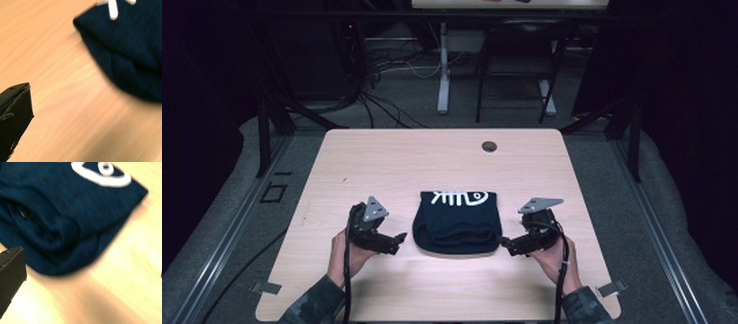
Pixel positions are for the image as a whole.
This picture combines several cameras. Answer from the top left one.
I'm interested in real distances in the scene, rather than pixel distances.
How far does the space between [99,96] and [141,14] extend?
0.404ft

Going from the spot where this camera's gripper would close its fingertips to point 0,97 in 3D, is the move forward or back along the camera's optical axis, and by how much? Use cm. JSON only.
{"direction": "back", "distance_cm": 4.0}

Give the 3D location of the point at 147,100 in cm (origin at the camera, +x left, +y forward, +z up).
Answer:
(-7.6, 16.4, -2.2)

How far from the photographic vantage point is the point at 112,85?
180 mm

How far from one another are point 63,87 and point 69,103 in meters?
0.024

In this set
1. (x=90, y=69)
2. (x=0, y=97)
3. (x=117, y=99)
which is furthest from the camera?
(x=90, y=69)

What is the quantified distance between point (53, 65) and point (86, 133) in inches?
4.09

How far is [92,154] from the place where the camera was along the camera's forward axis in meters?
0.147

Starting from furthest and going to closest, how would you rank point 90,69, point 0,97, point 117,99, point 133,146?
point 90,69 > point 117,99 > point 133,146 > point 0,97

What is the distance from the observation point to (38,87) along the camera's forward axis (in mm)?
194

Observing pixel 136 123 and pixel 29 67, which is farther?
pixel 29 67

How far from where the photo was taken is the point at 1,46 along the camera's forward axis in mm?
240

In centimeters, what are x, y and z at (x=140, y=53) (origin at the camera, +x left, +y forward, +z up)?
(-7.0, 16.9, 3.3)

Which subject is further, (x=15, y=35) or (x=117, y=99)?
(x=15, y=35)

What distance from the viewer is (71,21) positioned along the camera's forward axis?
0.803 feet

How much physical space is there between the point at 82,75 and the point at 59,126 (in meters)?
0.069

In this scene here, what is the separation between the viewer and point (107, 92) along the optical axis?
177 mm

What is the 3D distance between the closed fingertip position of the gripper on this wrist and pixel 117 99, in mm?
66

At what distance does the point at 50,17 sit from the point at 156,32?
6.98 inches

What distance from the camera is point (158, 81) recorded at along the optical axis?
6.48 inches

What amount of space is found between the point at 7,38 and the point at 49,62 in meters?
0.096

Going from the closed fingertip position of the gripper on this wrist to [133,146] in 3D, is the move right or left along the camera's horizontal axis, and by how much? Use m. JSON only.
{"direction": "right", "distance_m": 0.038}

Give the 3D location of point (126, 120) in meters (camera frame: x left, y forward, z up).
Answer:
(-0.050, 0.158, -0.043)

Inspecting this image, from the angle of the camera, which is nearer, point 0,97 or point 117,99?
point 0,97

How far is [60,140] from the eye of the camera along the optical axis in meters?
0.159

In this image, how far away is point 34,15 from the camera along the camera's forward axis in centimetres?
26.7

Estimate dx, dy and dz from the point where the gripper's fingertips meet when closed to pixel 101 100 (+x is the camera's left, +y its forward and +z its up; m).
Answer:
(-0.010, 0.060, -0.015)
